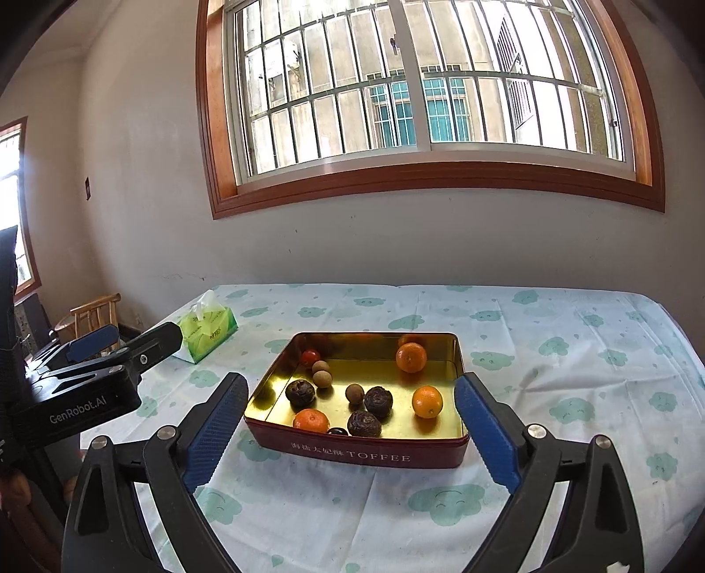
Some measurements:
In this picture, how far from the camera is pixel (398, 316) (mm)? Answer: Approximately 512 mm.
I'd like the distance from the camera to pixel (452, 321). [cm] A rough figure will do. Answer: Close to 47 cm.
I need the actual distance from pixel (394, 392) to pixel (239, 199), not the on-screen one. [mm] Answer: Roughly 813 mm.
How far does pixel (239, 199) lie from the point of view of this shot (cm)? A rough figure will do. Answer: Depth: 83 cm.
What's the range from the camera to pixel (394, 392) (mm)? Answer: Maybe 335 mm.
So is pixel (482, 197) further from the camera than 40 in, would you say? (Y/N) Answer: N
